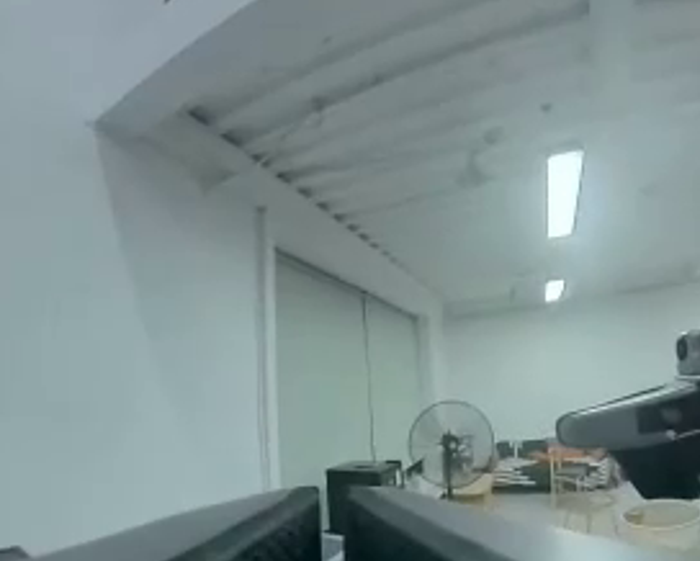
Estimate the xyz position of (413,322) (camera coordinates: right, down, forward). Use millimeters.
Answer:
(897, 601, 5447)

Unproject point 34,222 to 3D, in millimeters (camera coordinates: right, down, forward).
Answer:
(-1109, -218, 1132)

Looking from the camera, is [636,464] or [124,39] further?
[124,39]

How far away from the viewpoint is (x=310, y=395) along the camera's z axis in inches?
108.35

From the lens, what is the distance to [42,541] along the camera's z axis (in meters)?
0.894

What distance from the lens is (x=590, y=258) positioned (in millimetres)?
4131

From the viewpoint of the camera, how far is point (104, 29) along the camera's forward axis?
148.0 centimetres

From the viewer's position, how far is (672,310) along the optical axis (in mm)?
4861

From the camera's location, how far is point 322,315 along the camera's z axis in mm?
3174

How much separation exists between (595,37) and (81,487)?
2678mm

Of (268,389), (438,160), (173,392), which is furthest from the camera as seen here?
(438,160)

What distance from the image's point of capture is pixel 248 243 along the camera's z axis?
2250 millimetres

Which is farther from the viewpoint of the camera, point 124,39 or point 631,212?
point 631,212

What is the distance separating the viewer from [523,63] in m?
1.599

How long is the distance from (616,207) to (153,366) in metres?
3.553

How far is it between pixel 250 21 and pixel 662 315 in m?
6.373

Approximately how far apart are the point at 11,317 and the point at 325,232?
228.9 cm

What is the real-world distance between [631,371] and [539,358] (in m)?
1.388

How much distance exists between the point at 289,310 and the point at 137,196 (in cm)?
142.0

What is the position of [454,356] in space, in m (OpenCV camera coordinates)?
(1.624, 1.173, 5.861)

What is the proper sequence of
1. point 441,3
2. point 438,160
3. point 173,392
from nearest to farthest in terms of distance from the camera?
point 441,3
point 173,392
point 438,160

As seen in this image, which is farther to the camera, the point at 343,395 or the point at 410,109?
the point at 343,395

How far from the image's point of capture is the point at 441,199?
2857 mm
